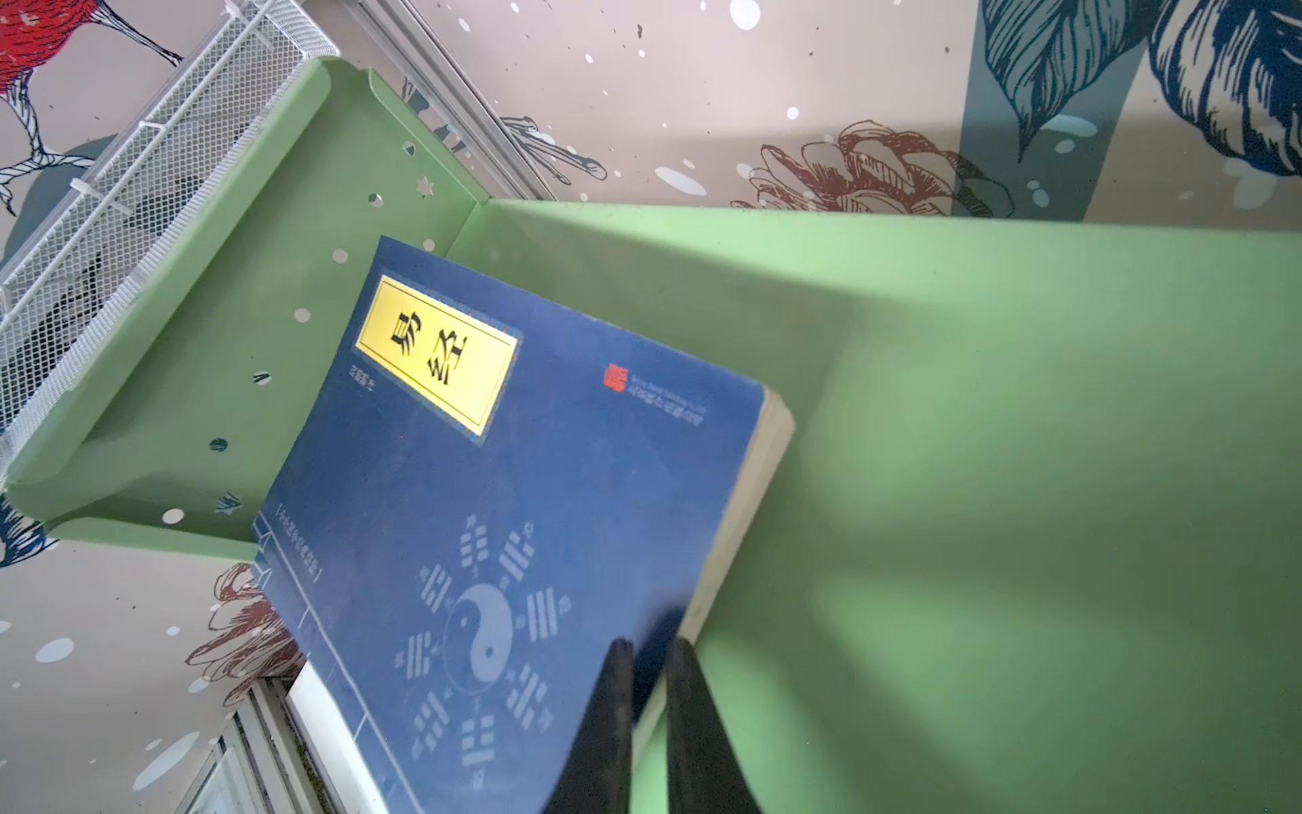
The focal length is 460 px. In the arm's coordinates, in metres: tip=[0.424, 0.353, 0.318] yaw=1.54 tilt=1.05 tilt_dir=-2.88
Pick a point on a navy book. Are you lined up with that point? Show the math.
Navy book: at (517, 493)
Going straight down, the gripper lands at: (689, 663)
Gap right in the picture: about -0.037 m
Gap up in the picture: about 0.039 m
Picture right, in the arm's axes = (cos(yaw), sin(yaw)) = (cos(1.54), sin(1.54)) = (0.031, 1.000)
Picture up, in the arm's axes = (-sin(yaw), cos(yaw)) = (-1.000, 0.031)
Move = gap right * picture right + gap up * picture up = -0.037 * (0.031, 1.000) + 0.039 * (-1.000, 0.031) = (-0.040, -0.036) m
Target = tip + move = (0.424, 0.353) + (-0.040, -0.036) = (0.384, 0.317) m
Length of the move = sqrt((-0.040)^2 + (-0.036)^2) = 0.054 m
Lined up (within 0.02 m)? 0.054 >= 0.02, so no
